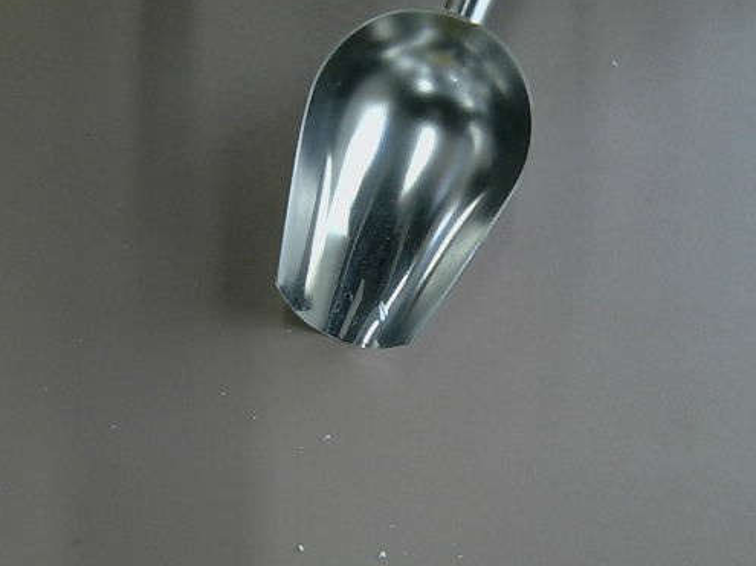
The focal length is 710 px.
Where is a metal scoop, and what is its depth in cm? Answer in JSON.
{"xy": [417, 115], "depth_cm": 31.0}
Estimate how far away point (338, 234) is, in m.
0.314
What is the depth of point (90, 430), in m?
0.334
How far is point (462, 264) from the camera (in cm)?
31.1
